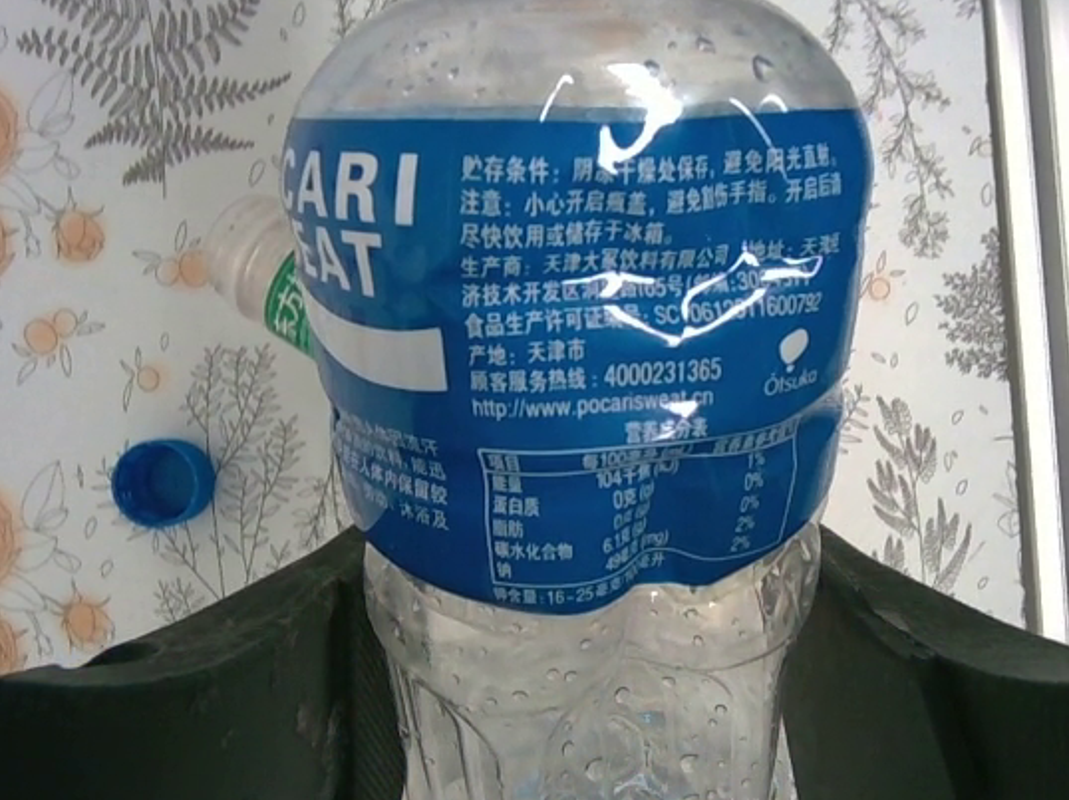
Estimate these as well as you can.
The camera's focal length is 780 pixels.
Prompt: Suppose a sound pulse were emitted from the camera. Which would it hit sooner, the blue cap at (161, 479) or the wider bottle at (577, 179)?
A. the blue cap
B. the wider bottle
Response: B

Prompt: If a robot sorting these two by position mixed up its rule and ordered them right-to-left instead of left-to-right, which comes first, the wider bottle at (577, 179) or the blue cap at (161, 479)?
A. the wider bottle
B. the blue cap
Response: A

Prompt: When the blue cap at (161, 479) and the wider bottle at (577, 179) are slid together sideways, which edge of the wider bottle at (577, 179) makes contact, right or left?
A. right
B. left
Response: B

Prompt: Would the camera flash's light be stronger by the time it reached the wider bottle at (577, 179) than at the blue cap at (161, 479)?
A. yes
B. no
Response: A

